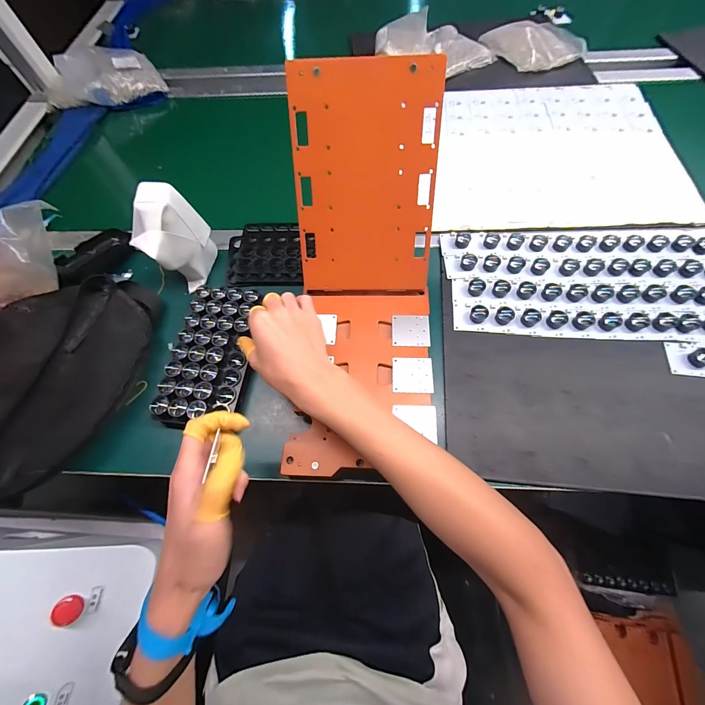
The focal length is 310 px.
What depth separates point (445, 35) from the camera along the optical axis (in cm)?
69.7

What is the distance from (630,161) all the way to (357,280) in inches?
20.65

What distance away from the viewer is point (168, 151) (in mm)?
811

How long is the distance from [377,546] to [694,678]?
2.473 ft

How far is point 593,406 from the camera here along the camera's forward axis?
0.38 metres

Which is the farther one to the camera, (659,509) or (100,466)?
(659,509)

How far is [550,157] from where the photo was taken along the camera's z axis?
55.5 centimetres

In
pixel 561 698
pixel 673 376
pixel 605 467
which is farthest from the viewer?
pixel 673 376

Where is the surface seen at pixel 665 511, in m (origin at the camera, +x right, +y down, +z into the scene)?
(0.655, 0.333, 0.656)

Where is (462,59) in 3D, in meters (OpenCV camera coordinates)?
(0.232, -0.620, 0.663)

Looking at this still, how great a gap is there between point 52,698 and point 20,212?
566 millimetres

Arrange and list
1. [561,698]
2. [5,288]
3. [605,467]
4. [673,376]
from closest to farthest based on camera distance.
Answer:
1. [561,698]
2. [605,467]
3. [673,376]
4. [5,288]

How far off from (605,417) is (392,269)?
12.31 inches

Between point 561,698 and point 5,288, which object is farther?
point 5,288

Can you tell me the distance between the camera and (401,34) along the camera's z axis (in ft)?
2.19

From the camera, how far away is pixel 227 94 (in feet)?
2.34

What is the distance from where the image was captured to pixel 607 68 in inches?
29.10

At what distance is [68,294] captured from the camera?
0.46 meters

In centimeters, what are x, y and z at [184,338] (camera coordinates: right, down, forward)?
(-21.9, -1.9, 40.6)

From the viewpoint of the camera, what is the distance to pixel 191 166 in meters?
0.85

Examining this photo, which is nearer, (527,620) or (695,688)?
(527,620)

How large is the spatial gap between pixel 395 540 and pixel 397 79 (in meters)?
0.56

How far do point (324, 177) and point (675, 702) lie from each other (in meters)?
1.10
